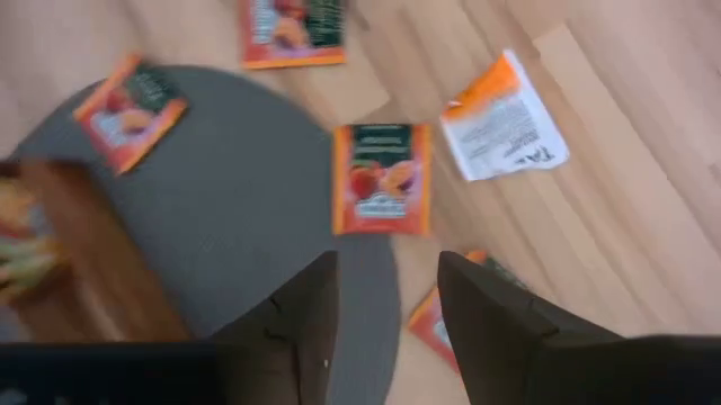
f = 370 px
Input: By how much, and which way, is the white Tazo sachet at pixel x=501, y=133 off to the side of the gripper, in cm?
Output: right by 8.4 centimeters
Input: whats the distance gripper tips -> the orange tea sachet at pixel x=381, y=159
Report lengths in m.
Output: around 0.152 meters
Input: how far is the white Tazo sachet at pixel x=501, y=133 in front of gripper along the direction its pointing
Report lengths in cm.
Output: around 14.2 centimeters
